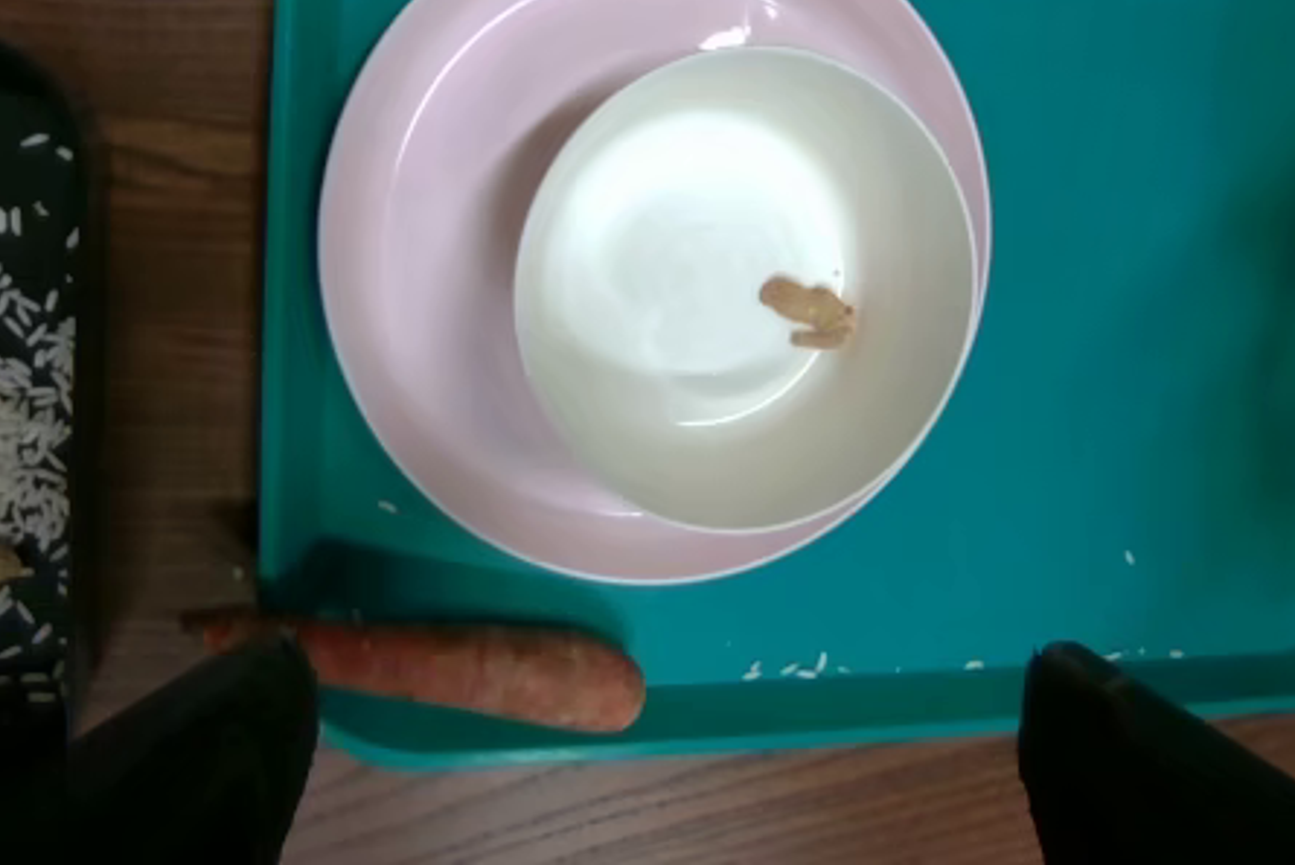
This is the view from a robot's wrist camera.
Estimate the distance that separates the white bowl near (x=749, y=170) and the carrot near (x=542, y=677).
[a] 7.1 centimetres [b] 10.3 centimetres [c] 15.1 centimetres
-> c
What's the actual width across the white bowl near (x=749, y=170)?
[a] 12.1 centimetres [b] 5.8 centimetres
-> a
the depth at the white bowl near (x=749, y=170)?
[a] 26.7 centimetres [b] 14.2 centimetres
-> a
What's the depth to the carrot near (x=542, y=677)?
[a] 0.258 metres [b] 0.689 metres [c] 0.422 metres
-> a
